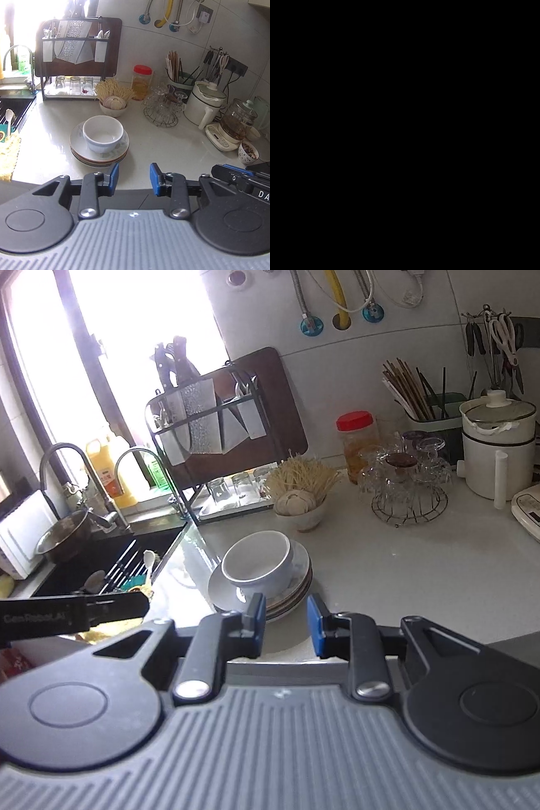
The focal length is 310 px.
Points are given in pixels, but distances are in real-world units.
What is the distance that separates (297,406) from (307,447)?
121 millimetres

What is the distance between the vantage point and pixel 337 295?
1.710 ft

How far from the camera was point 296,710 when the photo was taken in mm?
51

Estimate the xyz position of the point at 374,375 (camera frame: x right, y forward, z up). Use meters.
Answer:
(0.264, 0.672, 0.420)

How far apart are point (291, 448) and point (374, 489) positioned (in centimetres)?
27.9

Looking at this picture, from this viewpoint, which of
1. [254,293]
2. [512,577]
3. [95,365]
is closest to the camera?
[512,577]

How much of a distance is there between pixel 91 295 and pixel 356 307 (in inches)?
36.84

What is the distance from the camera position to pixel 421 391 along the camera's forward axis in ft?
2.009

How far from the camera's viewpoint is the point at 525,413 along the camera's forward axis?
0.388 m

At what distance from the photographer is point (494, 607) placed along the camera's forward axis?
1.170 feet

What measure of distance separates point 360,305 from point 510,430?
1.490 feet

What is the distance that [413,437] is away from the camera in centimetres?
58.1

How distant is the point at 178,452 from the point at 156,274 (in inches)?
23.87

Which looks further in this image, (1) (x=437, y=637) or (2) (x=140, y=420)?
(2) (x=140, y=420)

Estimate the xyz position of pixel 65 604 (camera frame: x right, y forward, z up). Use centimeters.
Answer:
(-11.0, 13.6, -3.6)

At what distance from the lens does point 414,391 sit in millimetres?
607

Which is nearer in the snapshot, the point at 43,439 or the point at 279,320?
the point at 279,320

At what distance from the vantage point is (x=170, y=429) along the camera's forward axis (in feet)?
2.325

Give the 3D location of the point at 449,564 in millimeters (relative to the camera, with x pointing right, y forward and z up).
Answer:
(303, 459, -44)

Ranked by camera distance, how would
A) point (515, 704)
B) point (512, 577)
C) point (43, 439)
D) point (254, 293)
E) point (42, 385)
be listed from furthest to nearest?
point (43, 439)
point (42, 385)
point (254, 293)
point (512, 577)
point (515, 704)

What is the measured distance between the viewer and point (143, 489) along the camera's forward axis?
3.808 feet

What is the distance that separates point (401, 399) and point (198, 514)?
65.0cm

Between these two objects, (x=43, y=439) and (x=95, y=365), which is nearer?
(x=95, y=365)
